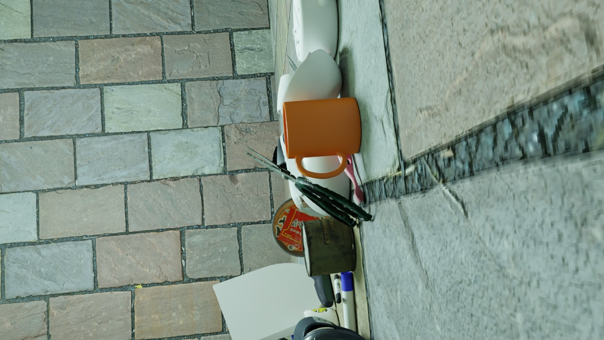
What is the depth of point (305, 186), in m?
0.606
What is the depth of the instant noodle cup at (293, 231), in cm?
93.5
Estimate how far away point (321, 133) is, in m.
0.546
